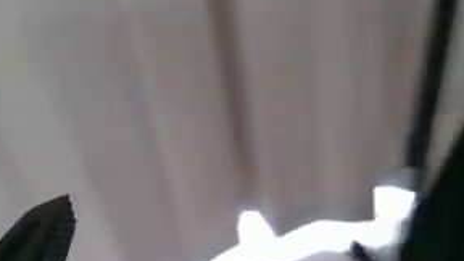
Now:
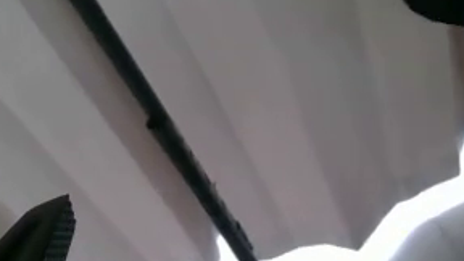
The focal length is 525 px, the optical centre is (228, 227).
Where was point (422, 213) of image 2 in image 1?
out of view
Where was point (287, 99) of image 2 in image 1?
[78, 165]
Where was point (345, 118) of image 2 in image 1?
[135, 187]
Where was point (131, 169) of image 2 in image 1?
out of view
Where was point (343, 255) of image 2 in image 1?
out of view
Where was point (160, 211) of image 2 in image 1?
out of view
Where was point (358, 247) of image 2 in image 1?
out of view
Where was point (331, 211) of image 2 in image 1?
out of view
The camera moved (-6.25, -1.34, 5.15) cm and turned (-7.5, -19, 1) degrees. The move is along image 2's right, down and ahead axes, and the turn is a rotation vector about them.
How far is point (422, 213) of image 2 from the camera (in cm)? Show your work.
Match in image 1: out of view, so can't triangulate
Depth by eye ≈ 121.0 cm
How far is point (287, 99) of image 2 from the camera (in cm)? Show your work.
Match in image 1: (78, 165)
Lens distortion: small
Without the rotation = (78, 165) rotated by (7.5, 19, -1) degrees = (253, 98)
Parallax in x = 253 - 287 = -34 px
Pixels from centre = 253 - 228 = 25 px
Depth = (focal length × move right - pixels from centre × move ahead) / parallax = (525 × (-6.25) - 25 × 5.15) / (-34) = (-3281.25 - 128.75) / (-34) = -3410 / (-34) = 100.3 cm
